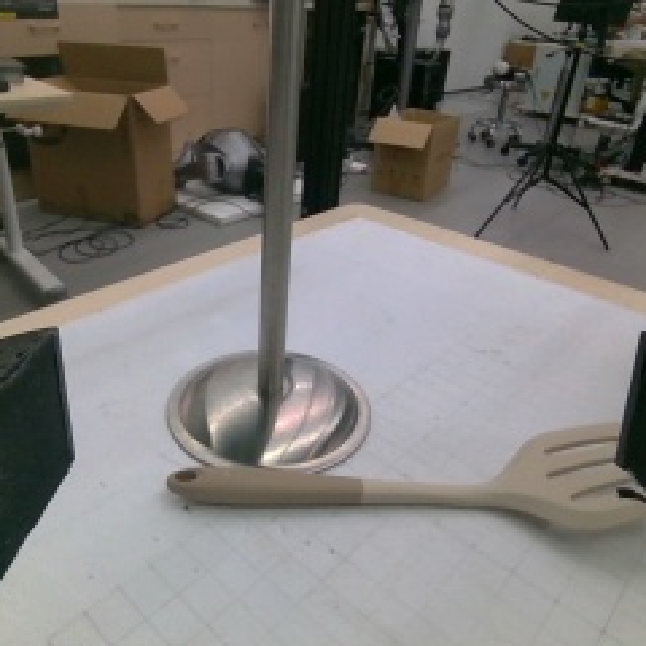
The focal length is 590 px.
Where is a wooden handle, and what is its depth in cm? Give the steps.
Position in the image: (216, 485)
Edges: (168, 483), (359, 491)
Apparent size = √((359 - 168)² + (491 - 483)²) = 191 px
Actual size ≈ 11.4 cm
Distance = focal length · actual size / apparent size = 590 · 11.4 / 191 = 35.2 cm
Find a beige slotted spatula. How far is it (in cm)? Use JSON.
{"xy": [555, 483], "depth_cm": 34.7}
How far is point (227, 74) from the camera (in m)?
3.04
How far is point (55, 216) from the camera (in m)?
2.50
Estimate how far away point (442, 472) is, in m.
0.38
